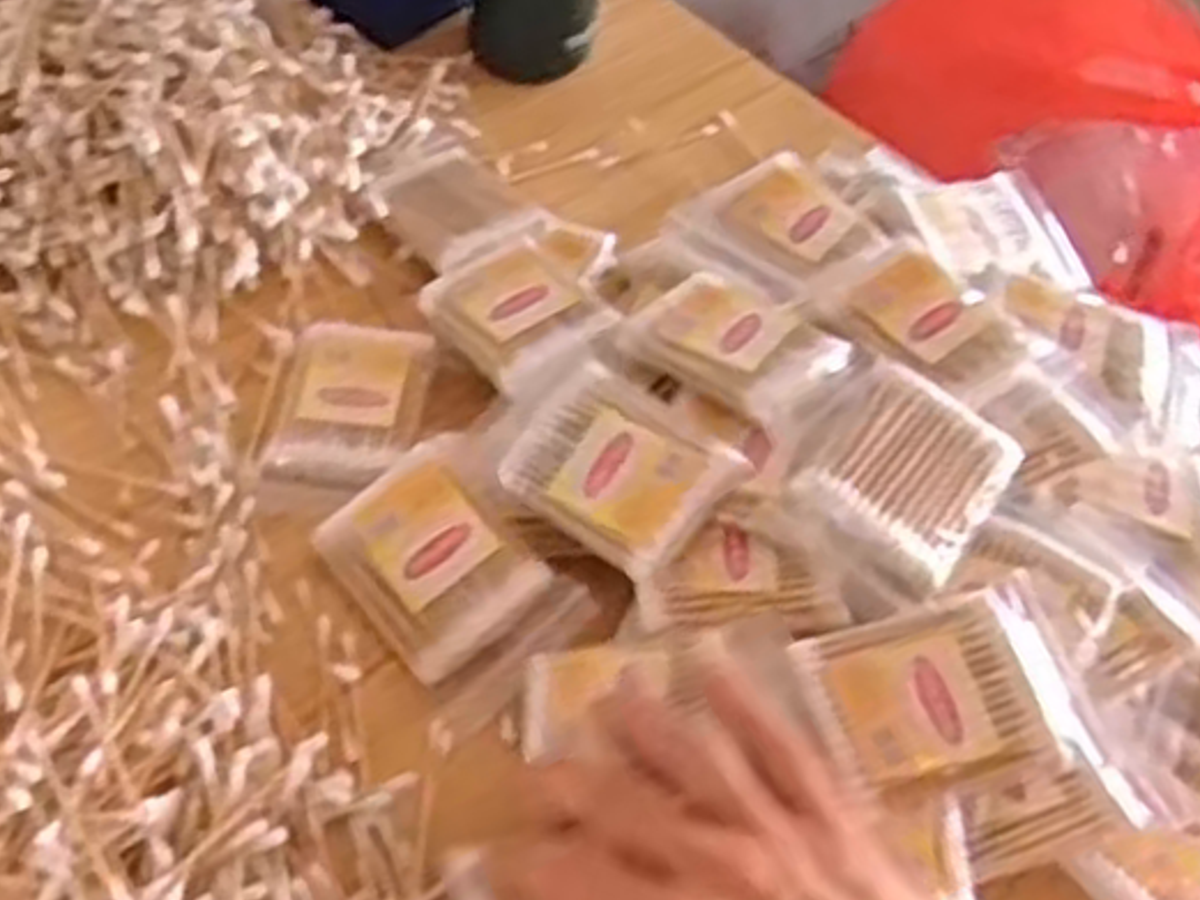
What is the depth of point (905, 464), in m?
0.553
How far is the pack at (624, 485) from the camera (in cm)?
57.0
